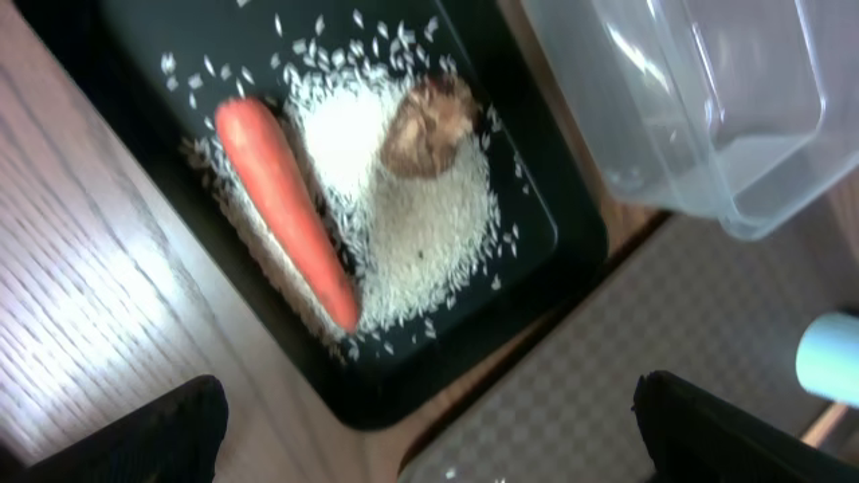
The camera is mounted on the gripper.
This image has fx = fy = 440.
**Question:** Pushing the carrot from its left side in the image, would it travel toward the edge or the middle of the photo?
**Answer:** the middle

**Question:** If something struck the carrot on its left as seen in the photo, would the carrot move toward the middle or the edge of the frame?
**Answer:** the middle

**Question:** Which direction, left or right, would you tug the black tray located at (105,35) to get it farther from the middle of the image?
**Answer:** left

